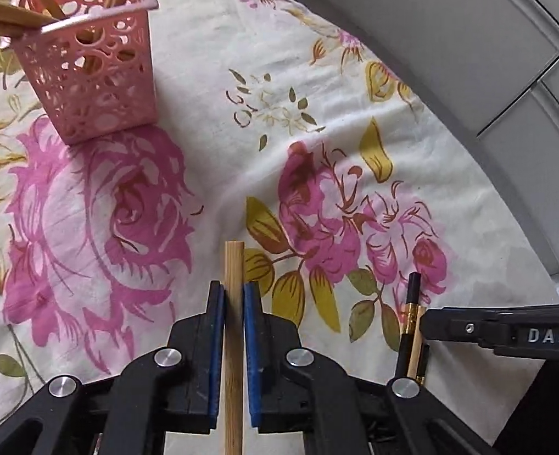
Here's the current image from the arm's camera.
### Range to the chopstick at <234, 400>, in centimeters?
11.7cm

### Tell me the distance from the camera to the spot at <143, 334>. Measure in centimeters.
16.6cm

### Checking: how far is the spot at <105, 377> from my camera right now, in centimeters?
15.3cm

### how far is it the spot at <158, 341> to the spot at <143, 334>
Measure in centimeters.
0.9cm

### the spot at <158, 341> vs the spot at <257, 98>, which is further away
The spot at <257, 98>

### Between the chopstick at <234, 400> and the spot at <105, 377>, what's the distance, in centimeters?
8.6cm

